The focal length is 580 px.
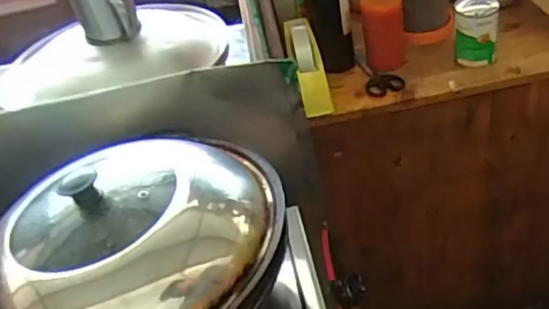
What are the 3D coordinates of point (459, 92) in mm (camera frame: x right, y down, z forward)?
(310, -105, 944)

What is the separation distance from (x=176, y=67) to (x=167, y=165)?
0.296 meters

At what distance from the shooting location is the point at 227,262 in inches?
24.25

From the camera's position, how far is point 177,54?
0.924m

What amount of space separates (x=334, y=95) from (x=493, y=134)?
31.0 cm

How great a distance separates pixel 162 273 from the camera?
0.611 m

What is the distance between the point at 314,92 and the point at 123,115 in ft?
0.918

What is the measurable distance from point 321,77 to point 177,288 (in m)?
0.440

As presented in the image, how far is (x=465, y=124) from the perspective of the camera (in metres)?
0.998

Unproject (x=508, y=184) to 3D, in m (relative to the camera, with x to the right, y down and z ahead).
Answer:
(0.471, 0.061, 1.107)

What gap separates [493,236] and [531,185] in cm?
14.6

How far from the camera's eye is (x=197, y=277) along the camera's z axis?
23.74 inches

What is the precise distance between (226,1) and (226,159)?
2057 millimetres

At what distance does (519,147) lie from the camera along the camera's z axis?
3.440 feet

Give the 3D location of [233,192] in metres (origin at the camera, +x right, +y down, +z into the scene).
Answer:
(-0.040, 0.042, 0.668)

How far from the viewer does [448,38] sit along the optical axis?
1.047 metres

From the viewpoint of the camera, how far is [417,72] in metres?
1.072

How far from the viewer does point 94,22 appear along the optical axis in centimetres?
92.9
